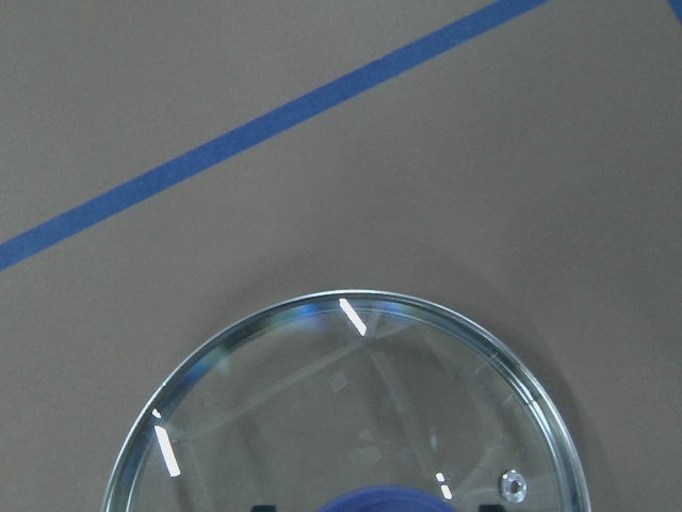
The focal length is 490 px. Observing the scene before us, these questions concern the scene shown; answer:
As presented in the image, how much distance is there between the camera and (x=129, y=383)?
0.204 m

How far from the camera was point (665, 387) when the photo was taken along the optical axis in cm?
20.9

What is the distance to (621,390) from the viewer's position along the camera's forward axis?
0.208 m

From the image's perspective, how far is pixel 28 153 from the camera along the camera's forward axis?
209mm

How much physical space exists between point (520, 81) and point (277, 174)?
114 millimetres

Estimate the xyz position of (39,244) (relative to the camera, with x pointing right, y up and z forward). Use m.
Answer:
(-0.126, 0.006, 0.207)

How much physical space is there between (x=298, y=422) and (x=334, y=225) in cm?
8.3

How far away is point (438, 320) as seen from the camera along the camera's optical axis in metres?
0.201

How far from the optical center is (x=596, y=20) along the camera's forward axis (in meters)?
0.219

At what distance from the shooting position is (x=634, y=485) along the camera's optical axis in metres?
0.206

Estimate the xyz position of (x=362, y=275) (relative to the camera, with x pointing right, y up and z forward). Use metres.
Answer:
(0.009, -0.008, 0.209)

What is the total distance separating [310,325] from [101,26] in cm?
15.7

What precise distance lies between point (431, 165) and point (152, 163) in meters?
0.119

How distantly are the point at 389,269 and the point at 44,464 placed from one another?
0.534ft

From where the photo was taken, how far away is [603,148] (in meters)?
0.215

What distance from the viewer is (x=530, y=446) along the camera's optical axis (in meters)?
0.200

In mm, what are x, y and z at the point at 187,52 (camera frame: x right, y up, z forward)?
(-66, 89, 213)

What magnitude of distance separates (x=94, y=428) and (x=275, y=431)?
74mm
